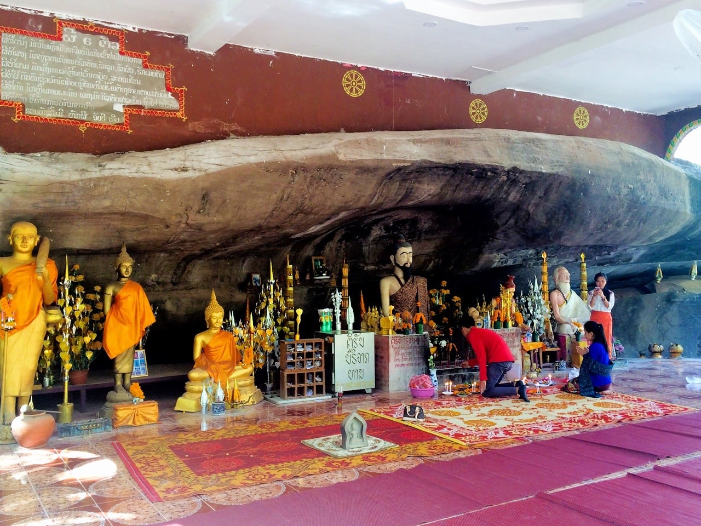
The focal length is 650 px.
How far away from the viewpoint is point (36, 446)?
5211mm

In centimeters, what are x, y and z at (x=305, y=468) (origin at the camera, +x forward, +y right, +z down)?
(452, -31, 143)

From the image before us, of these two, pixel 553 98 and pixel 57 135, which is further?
pixel 553 98

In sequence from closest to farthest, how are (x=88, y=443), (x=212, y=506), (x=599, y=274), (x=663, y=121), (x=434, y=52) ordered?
(x=212, y=506)
(x=88, y=443)
(x=434, y=52)
(x=599, y=274)
(x=663, y=121)

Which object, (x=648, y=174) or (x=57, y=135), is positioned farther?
(x=648, y=174)

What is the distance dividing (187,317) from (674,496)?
6141 mm

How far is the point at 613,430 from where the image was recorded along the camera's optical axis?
5.53 metres

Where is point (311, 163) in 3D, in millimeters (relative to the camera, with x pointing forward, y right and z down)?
(6882, -411, -1057)

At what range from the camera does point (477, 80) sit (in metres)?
8.50

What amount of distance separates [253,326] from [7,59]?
143 inches

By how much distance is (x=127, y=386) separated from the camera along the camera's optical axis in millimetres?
6531

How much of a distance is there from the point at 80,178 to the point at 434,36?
153 inches

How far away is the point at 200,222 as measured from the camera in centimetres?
679

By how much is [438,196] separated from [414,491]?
4.94 m

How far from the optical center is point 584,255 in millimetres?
10163

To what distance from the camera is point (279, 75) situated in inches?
286

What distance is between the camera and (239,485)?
13.8ft

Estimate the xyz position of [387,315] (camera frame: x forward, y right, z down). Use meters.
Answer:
(8.31, 0.47, 0.67)

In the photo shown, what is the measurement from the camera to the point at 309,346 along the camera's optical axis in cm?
749

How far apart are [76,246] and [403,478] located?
13.8 feet

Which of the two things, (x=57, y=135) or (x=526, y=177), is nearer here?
(x=57, y=135)

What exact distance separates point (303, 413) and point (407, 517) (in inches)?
118

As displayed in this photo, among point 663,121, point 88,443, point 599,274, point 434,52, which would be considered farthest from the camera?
point 663,121
